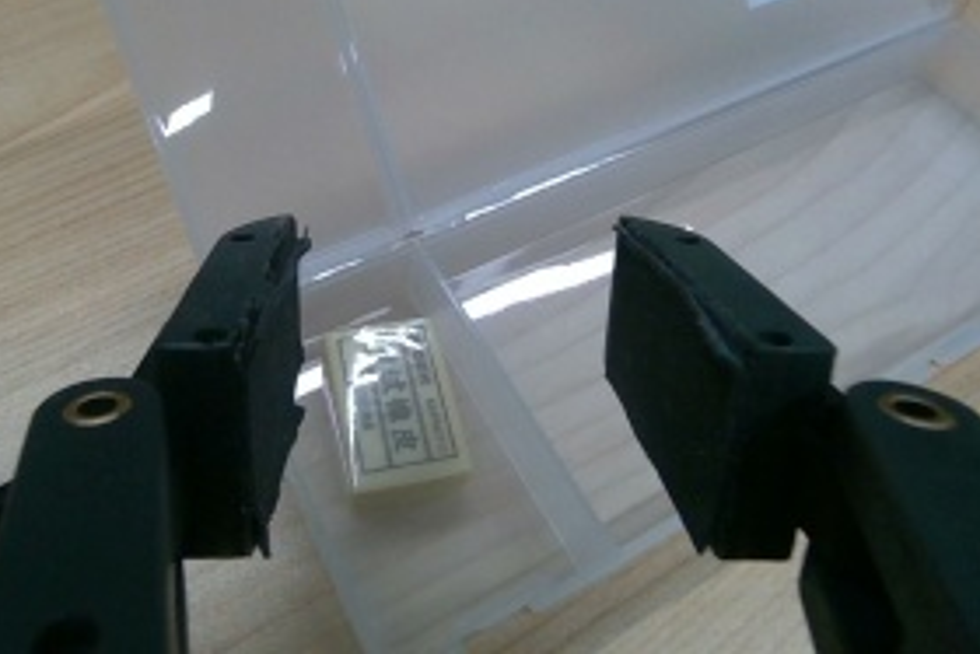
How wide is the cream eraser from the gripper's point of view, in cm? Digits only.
2.5
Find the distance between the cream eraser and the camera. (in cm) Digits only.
15.6
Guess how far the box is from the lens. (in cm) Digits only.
17.2
